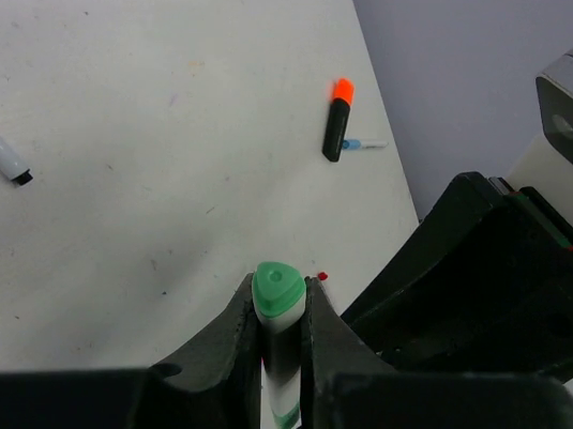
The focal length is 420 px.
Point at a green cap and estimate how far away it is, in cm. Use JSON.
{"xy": [279, 286], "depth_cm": 9.9}
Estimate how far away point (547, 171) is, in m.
0.16
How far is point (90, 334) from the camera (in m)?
0.23
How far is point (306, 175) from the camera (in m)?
0.43
